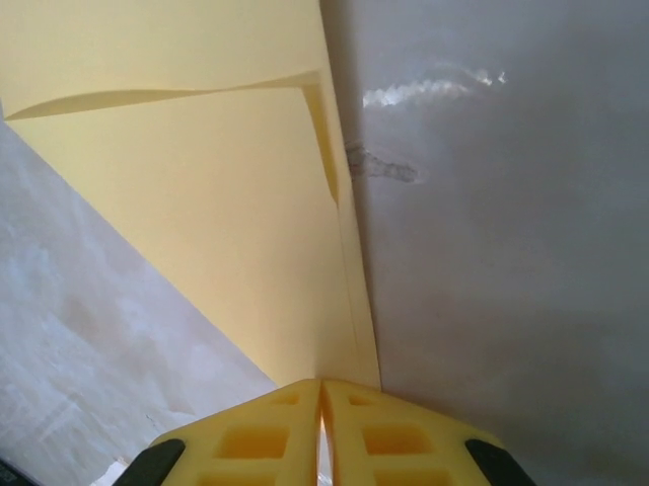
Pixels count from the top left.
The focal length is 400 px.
Depth estimate for the point at (315, 284), please. Report lengths in centimeters. 7.6 centimeters
Is it the case that the point at (116, 218) lies farther from the camera than the point at (260, 402)? Write 1 for yes and 0 for no. 1
Distance of the point at (61, 394) from the lens? Report lengths in centimeters. 18.6 centimeters
Depth of the point at (578, 451) from the viewer? Report lengths in centimeters. 6.5 centimeters
Which would the camera see as farther away: the point at (44, 237) or the point at (306, 299)? the point at (44, 237)
Could you tell me how far apart the point at (44, 237) and the point at (61, 394) really are? Report lengths in centimeters. 9.6 centimeters
If you stretched a string from the point at (116, 218) straight to the point at (315, 284), how long would it be? Report lengths in centimeters. 5.9 centimeters
